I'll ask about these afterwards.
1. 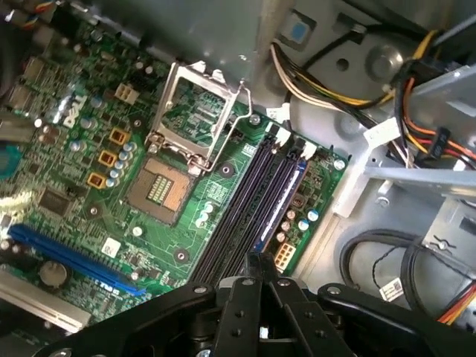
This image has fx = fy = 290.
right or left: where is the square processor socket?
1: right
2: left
2: left
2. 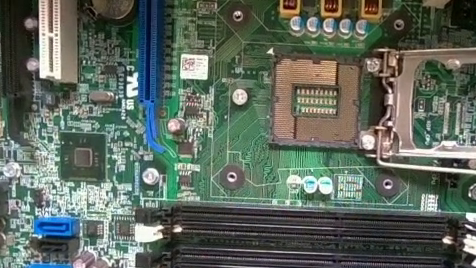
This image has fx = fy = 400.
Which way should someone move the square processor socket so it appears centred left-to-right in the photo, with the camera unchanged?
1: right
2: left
2: left
